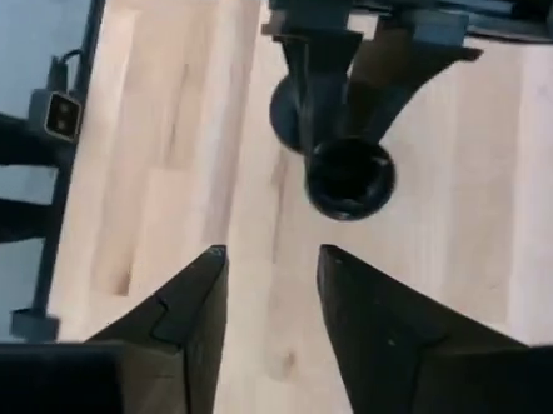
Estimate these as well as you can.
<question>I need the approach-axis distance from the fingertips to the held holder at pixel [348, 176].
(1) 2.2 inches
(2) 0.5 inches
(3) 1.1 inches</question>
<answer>(1)</answer>
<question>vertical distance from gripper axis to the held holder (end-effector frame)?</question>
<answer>0.2 inches up</answer>
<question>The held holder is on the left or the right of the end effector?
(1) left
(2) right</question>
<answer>(2)</answer>
